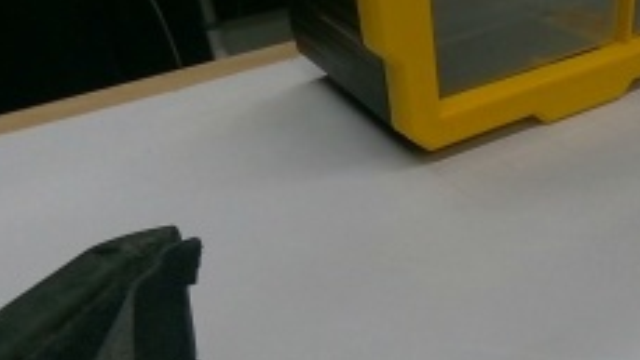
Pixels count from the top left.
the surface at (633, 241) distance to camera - 21.1 centimetres
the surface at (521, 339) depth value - 18.3 centimetres
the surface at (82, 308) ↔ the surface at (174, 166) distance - 26.0 centimetres
